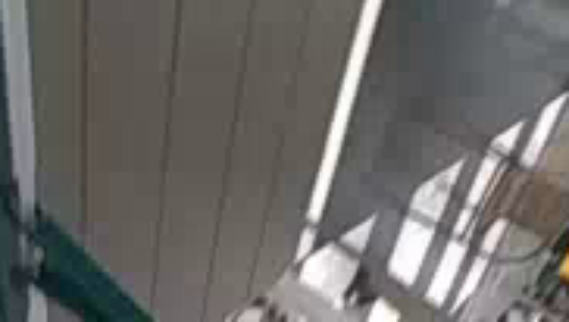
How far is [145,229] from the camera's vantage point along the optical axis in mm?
689

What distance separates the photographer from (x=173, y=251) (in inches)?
29.20

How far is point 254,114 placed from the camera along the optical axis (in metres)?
0.73

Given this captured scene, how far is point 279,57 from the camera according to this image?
71.6 centimetres

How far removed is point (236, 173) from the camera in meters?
0.75

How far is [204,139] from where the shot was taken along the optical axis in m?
0.69

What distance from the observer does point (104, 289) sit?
1.032 ft

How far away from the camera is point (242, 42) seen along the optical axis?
2.160ft

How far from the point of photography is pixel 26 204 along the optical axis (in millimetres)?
335
